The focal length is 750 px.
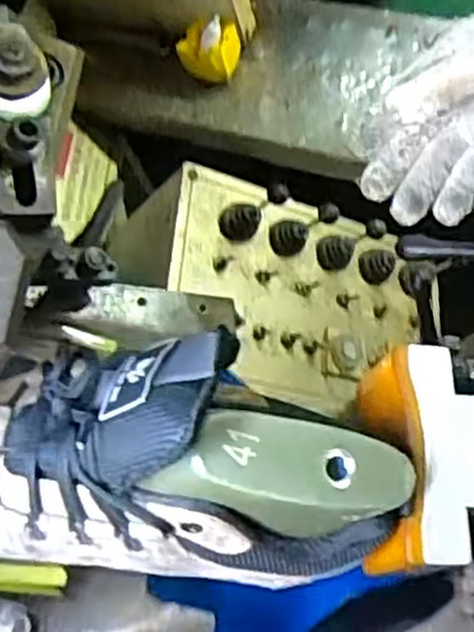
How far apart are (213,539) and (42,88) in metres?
0.241

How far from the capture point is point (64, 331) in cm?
42.9

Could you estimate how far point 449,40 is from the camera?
16.20 inches

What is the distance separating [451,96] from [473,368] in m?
0.148

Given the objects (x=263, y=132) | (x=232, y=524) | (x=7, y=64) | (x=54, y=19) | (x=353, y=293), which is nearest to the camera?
(x=232, y=524)

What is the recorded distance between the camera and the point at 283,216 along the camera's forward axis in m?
0.782

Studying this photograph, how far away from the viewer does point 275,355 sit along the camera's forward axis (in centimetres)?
74.5

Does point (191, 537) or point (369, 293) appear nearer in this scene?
point (191, 537)

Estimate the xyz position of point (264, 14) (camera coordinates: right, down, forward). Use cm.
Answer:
(3.5, -40.5, 96.4)

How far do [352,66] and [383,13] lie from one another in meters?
0.092

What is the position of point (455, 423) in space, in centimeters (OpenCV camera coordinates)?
(10.8, 5.2, 37.3)

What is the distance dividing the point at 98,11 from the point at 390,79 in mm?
392

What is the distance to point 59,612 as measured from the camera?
16.43 inches

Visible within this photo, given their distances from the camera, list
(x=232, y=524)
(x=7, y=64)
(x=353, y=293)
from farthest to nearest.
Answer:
(x=353, y=293) > (x=7, y=64) > (x=232, y=524)

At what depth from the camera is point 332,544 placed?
0.368m

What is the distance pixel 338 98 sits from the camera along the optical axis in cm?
87.2

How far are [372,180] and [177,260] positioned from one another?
311 mm

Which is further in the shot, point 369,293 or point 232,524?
point 369,293

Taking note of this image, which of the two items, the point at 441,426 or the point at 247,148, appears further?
the point at 247,148

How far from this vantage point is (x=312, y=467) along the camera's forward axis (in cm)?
33.6

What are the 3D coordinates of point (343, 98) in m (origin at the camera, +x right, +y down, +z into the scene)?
(0.128, -0.261, 0.872)

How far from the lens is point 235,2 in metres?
0.872

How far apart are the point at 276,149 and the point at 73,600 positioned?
594mm
